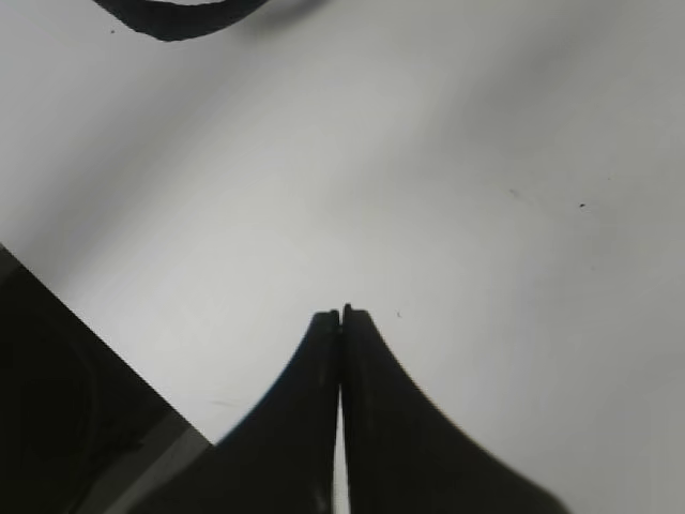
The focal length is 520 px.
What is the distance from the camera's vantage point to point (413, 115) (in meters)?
0.30

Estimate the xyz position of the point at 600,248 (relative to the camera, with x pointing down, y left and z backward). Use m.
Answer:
(0.007, -0.149, -0.309)

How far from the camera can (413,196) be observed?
1.013 feet

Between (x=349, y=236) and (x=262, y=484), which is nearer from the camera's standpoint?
(x=262, y=484)

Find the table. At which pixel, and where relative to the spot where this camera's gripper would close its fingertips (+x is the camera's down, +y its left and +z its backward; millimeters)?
(482,161), offset (-70, -81, -184)

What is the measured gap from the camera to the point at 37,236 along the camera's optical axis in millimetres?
321

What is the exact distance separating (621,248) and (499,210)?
0.243 feet

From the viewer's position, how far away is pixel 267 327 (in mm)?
321

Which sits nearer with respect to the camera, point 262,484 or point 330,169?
point 262,484

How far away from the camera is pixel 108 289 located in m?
0.32

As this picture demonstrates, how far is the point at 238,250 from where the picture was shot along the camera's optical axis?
0.32m

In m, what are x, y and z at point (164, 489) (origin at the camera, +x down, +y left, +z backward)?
(0.029, 0.021, -0.060)

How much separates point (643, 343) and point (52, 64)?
38.3cm

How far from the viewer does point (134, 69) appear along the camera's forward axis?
1.004 feet

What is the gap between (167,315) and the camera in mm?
323

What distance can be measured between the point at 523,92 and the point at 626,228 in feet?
0.33

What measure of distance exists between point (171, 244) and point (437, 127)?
172 mm
